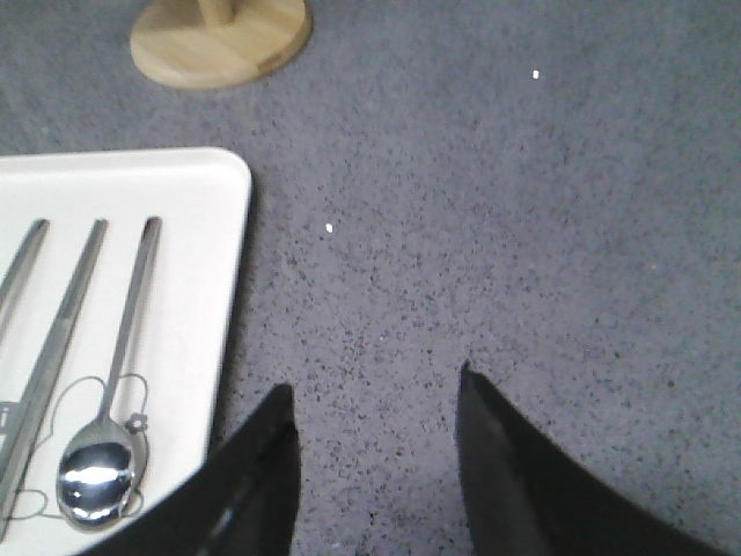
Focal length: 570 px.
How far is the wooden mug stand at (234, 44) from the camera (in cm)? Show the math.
Physical size ≈ 14.1 cm
Edges: (131, 44), (302, 44)
Size in the image = 302 - 131 = 171 px
Distance from the camera = focal length × physical size / size in the image = 570 × 14.1 / 171 = 47.0 cm
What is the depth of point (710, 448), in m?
0.263
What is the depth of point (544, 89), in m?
0.425
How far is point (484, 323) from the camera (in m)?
0.310
